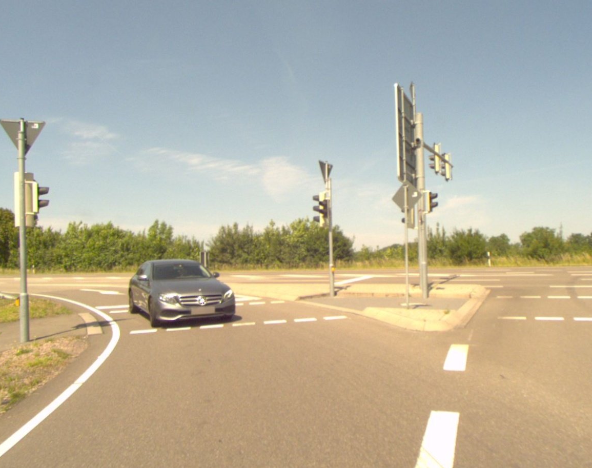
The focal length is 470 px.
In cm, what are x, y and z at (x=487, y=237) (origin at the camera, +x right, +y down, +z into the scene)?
(1521, 30, 3631)

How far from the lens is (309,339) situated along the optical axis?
347 inches

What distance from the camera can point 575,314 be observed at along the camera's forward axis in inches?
393

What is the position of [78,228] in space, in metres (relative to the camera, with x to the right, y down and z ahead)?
(-28.43, -0.63, 62.68)

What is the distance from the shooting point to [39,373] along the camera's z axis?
7190 millimetres

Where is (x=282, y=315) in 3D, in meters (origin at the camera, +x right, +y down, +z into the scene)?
(-0.34, 2.14, 12.12)

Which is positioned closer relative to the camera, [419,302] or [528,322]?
[528,322]

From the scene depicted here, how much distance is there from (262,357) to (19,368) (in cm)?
405

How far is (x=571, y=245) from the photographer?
1330 inches

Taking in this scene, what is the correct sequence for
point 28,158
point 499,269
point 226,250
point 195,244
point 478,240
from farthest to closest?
1. point 195,244
2. point 226,250
3. point 478,240
4. point 499,269
5. point 28,158

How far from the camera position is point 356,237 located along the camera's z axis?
4209 centimetres

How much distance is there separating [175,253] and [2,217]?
31065 mm

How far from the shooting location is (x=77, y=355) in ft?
28.2

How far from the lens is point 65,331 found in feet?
36.1

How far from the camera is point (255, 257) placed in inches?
1766

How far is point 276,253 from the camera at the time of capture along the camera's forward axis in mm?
43789

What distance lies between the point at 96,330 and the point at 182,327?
2.00 metres

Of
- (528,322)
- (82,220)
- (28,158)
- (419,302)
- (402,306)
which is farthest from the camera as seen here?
(82,220)

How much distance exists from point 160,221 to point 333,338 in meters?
49.5

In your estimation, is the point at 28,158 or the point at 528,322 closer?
the point at 528,322

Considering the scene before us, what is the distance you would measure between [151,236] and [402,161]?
41988mm

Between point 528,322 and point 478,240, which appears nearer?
point 528,322

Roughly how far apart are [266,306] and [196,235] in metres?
39.4
